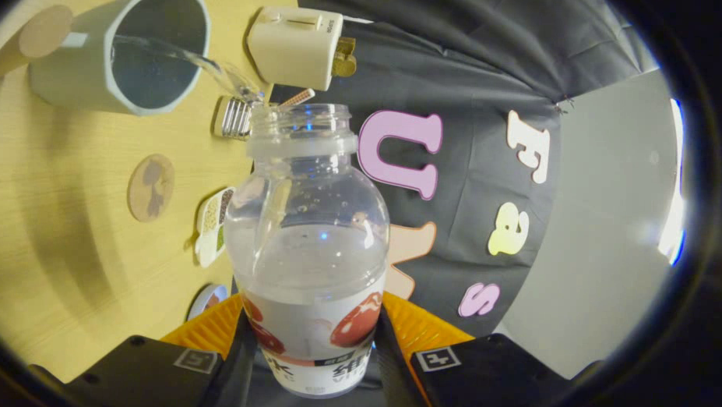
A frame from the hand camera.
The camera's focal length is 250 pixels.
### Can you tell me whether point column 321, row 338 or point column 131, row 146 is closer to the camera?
point column 321, row 338

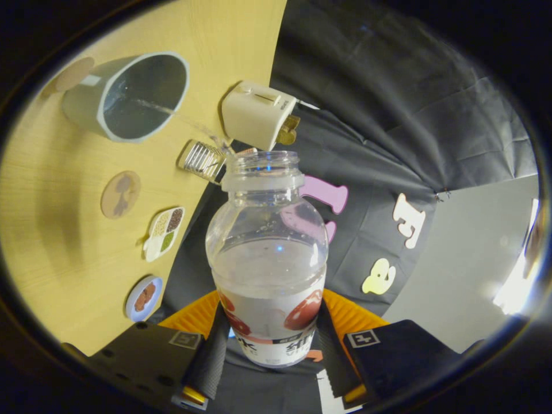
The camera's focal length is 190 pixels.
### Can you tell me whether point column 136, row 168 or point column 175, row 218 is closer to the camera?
point column 136, row 168

